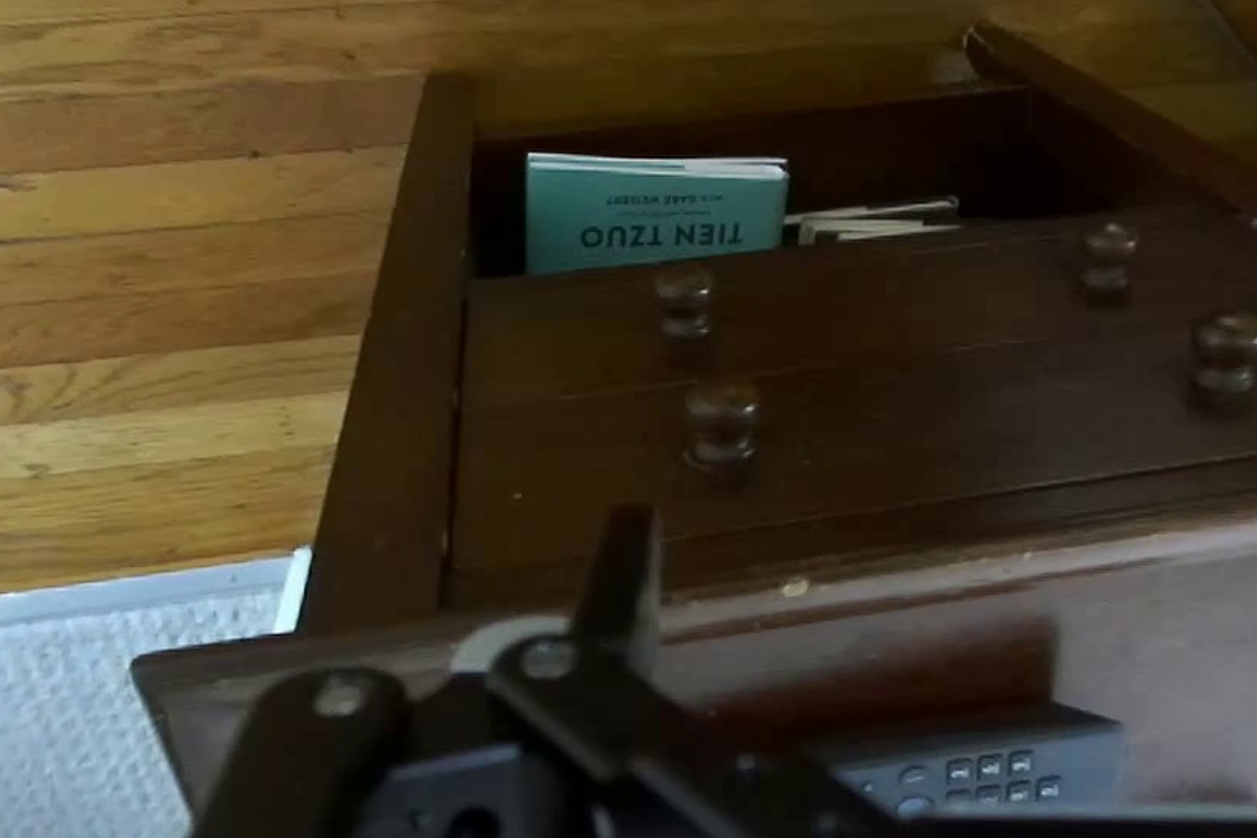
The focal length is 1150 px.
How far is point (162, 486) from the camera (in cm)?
101.3
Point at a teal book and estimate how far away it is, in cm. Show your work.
Pixel: (655, 216)
Endpoints: (524, 213), (784, 213)
Size in the image = 784 - 524 = 260 px
Physical size ≈ 16.3 cm
Depth = focal length × physical size / size in the image = 1150 × 16.3 / 260 = 72.1 cm
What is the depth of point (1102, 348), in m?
0.455
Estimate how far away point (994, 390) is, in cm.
42.9
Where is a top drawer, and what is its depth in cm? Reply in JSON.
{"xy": [972, 422], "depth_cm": 40.9}
